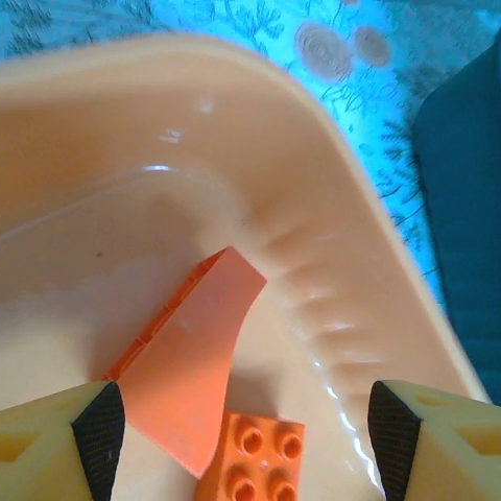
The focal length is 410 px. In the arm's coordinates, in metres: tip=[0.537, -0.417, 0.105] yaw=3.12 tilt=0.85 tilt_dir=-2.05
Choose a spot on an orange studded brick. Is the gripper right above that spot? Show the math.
Orange studded brick: pixel (256, 459)
Going straight down, the gripper lands at: (194, 393)
Offset right in the picture ≈ 0.027 m
Offset up in the picture ≈ -0.022 m
Picture right, in the arm's axes = (cos(yaw), sin(yaw)) = (cos(3.12), sin(3.12)) = (-1.000, 0.022)
Picture up, in the arm's axes = (-sin(yaw), cos(yaw)) = (-0.022, -1.000)
Move = offset right × picture right + offset up × picture up = 0.027 × (-1.000, 0.022) + (-0.022) × (-0.022, -1.000) = (-0.027, 0.023) m
Goal = tip + move = (0.537, -0.417) + (-0.027, 0.023) = (0.510, -0.394) m
Distance to move = √((-0.027)² + 0.023²) = 0.035 m
Lined up (within 0.02 m)? 0.035 ≥ 0.02, so no
